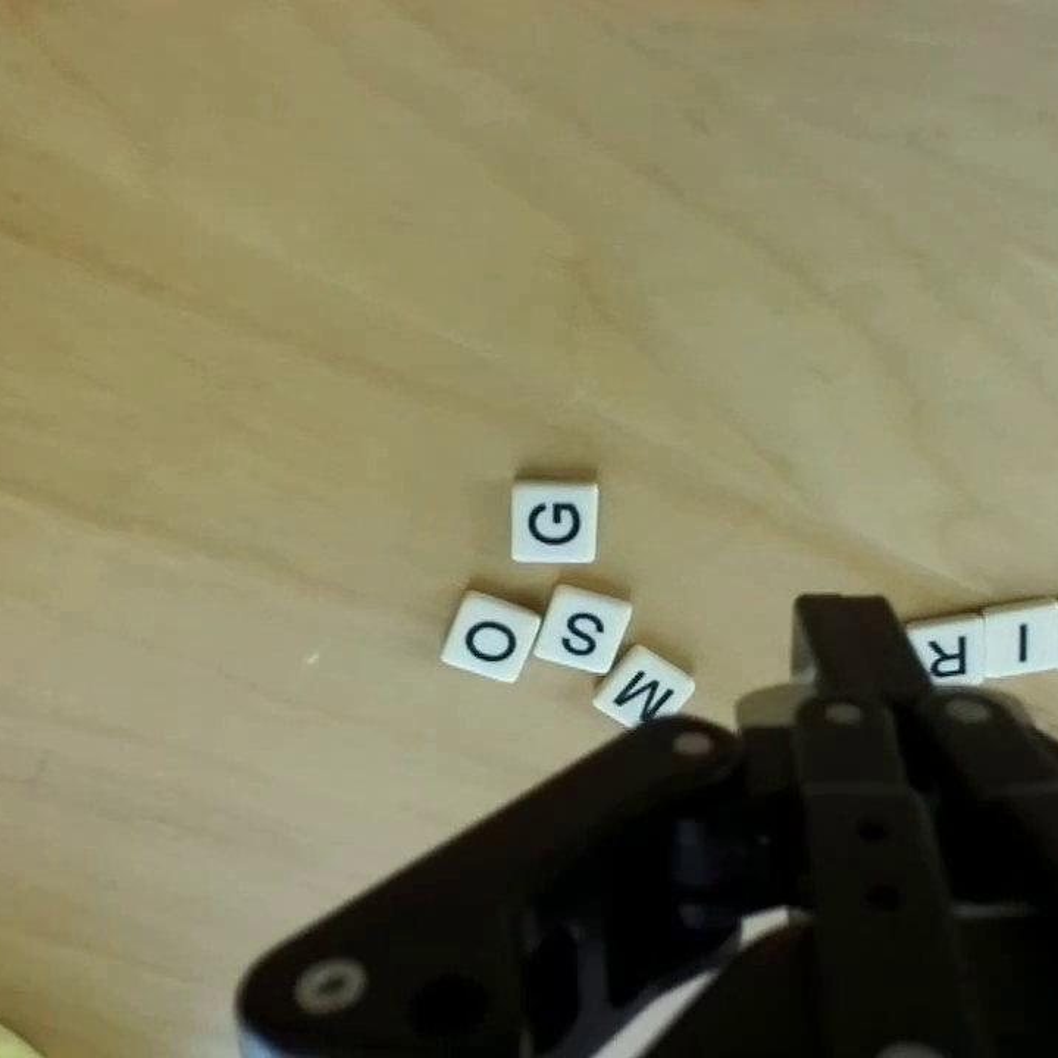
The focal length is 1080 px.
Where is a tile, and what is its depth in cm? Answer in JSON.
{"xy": [494, 626], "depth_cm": 24.6}
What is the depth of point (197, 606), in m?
0.243
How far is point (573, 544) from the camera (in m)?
0.240
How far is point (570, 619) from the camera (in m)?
0.248
